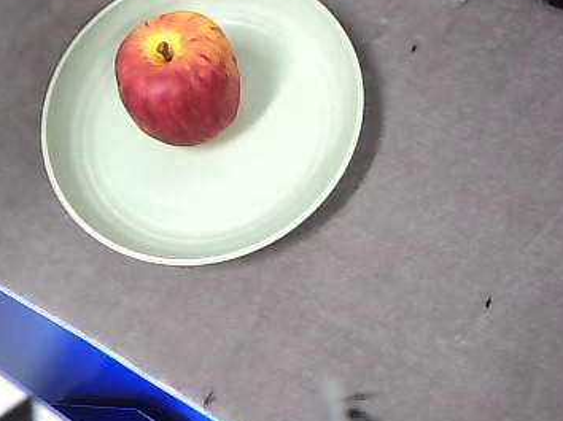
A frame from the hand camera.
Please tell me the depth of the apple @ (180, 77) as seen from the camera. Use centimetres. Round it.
39
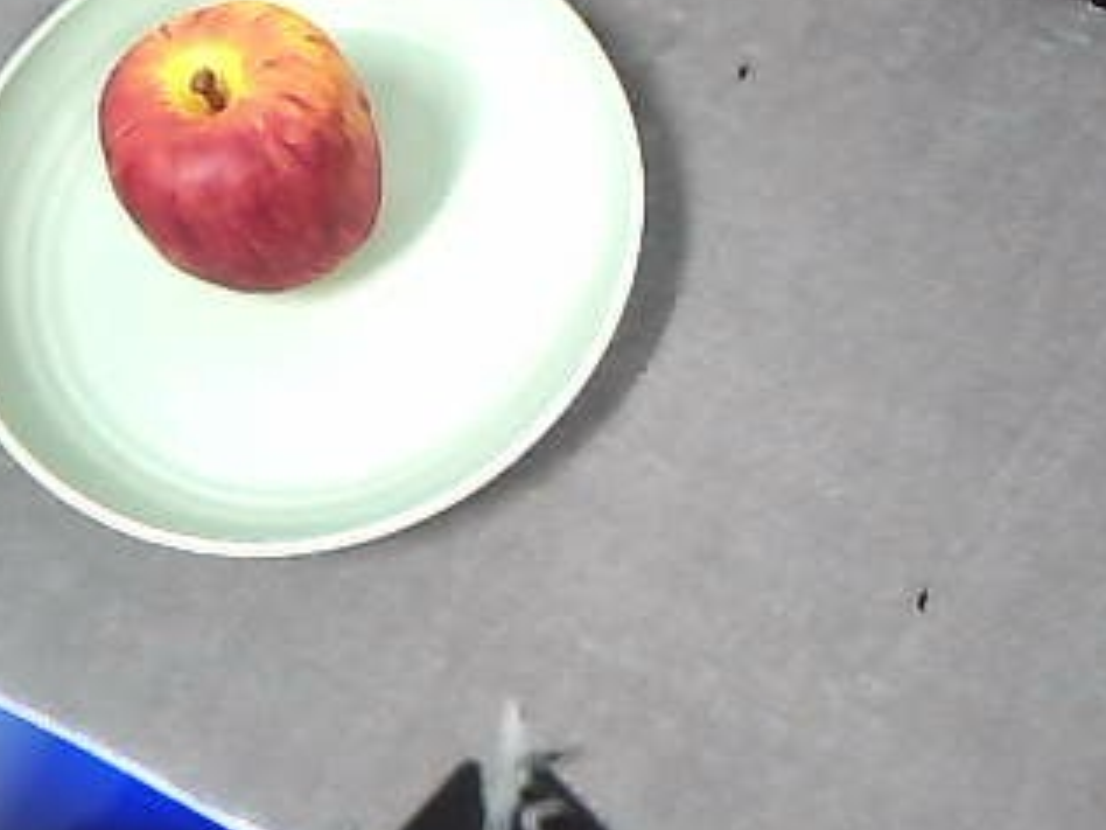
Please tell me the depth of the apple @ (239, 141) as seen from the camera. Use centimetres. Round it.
39
